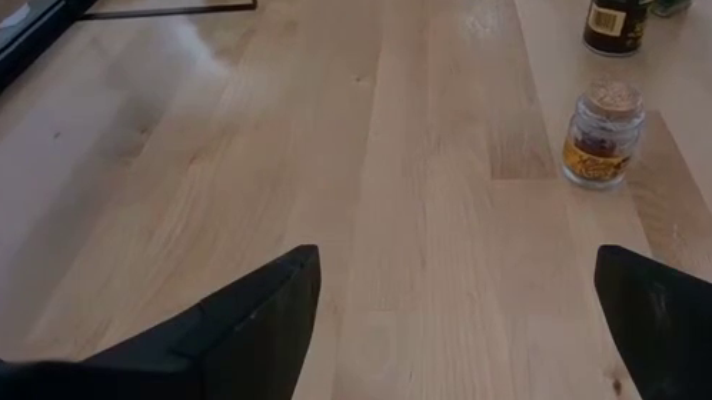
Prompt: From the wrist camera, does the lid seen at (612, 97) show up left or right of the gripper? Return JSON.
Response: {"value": "right"}

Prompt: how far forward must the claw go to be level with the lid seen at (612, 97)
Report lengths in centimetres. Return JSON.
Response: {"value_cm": 16.7}

